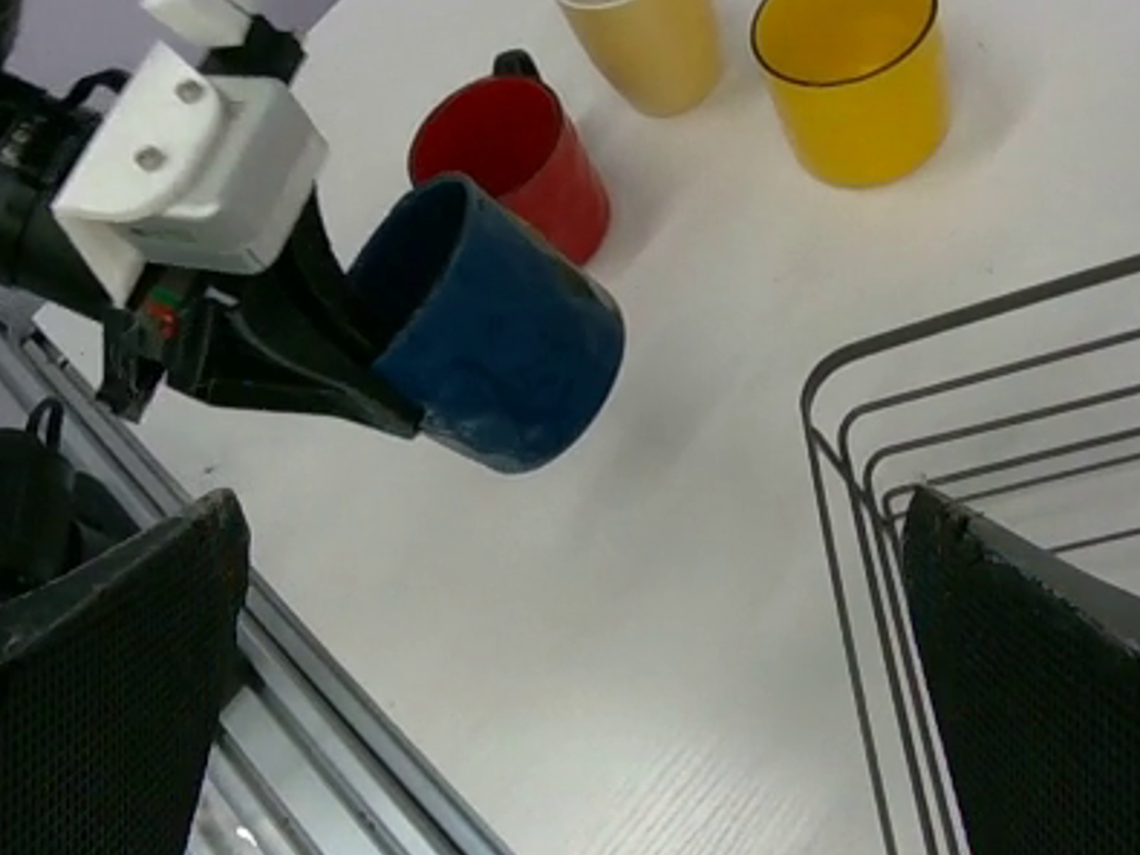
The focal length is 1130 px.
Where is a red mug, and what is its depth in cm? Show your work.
Pixel: (503, 131)
Edges: (440, 104), (601, 182)
Size in pixels = sqrt((601 - 440)**2 + (182 - 104)**2) = 179 px
Actual size ~ 9.8 cm
Distance from the camera = focal length * actual size / size in pixels = 1130 * 9.8 / 179 = 61.9 cm
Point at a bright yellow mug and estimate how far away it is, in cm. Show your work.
Pixel: (849, 30)
Edges: (766, 72), (941, 52)
Size in pixels = sqrt((941 - 766)**2 + (72 - 52)**2) = 176 px
Actual size ~ 8.7 cm
Distance from the camera = focal length * actual size / size in pixels = 1130 * 8.7 / 176 = 55.9 cm
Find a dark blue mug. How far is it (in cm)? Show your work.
Pixel: (503, 339)
Edges: (369, 243), (592, 421)
Size in pixels = sqrt((592 - 369)**2 + (421 - 243)**2) = 285 px
Actual size ~ 10.5 cm
Distance from the camera = focal length * actual size / size in pixels = 1130 * 10.5 / 285 = 41.6 cm
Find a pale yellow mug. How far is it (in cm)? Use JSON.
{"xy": [656, 59], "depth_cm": 61.1}
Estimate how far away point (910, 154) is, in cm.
56.8
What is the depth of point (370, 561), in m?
0.586
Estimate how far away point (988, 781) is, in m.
0.115
